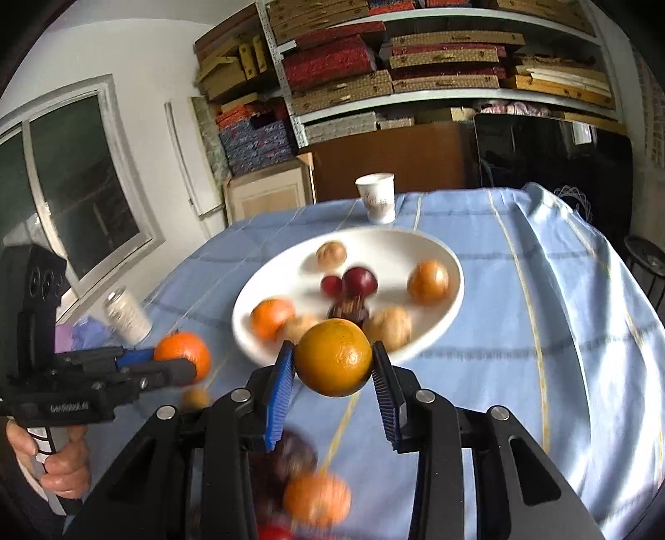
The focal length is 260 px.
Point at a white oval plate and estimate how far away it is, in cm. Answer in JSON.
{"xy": [391, 252], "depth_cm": 34.6}
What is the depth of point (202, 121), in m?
1.29
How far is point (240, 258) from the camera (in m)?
0.50
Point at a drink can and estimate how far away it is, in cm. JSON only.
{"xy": [125, 314], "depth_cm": 30.9}
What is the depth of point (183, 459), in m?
0.05
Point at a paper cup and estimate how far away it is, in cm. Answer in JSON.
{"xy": [377, 188], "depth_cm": 43.5}
